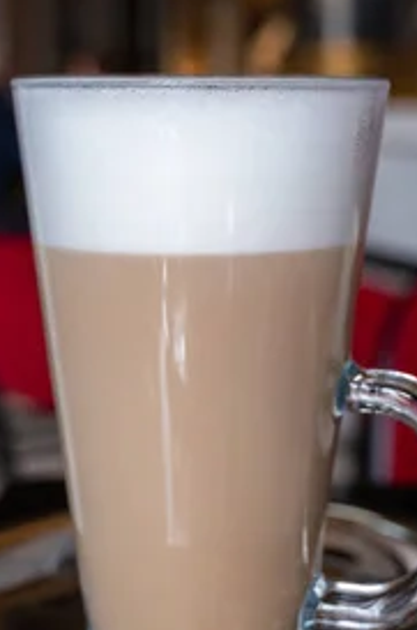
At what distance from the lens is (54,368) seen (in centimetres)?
45

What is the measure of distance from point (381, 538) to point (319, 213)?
28 cm

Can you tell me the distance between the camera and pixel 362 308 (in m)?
1.46

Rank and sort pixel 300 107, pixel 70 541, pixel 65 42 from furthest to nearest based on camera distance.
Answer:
pixel 65 42 → pixel 70 541 → pixel 300 107

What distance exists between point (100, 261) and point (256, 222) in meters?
0.05

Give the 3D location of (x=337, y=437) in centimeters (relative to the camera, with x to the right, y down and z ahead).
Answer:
(4, 4, 45)

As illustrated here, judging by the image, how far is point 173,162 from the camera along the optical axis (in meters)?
0.39

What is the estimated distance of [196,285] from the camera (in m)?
0.40

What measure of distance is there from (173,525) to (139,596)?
0.03m

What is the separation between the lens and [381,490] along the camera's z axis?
74cm

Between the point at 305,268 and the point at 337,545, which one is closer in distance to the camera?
the point at 305,268

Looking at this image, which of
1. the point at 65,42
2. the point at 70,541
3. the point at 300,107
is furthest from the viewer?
the point at 65,42

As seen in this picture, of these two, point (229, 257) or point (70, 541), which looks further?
point (70, 541)

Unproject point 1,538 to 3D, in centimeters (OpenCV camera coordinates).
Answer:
(-10, 11, 64)

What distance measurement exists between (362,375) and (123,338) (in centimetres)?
8

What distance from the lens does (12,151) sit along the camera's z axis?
432 cm

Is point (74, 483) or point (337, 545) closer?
point (74, 483)

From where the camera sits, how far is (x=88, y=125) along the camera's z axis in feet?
1.29

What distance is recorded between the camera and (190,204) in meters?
0.39

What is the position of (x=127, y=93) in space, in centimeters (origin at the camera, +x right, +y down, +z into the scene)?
(-2, -6, 38)

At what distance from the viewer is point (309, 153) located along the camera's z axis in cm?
40

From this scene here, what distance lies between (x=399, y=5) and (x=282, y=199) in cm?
321

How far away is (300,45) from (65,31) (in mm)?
4461
